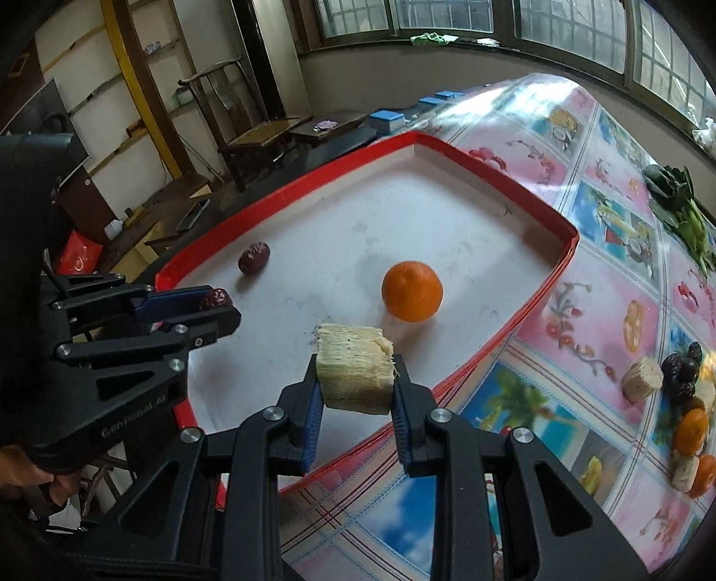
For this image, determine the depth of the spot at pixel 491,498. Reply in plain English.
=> It's 9.9cm away.
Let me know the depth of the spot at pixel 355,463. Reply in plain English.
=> 12.8cm, roughly.
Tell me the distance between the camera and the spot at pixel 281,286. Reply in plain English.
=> About 20.0cm from the camera.
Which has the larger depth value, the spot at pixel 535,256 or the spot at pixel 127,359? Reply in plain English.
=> Farther: the spot at pixel 535,256
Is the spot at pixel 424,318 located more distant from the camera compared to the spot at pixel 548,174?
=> no
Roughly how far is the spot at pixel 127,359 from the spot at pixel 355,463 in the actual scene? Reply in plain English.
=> They're about 12.3cm apart.
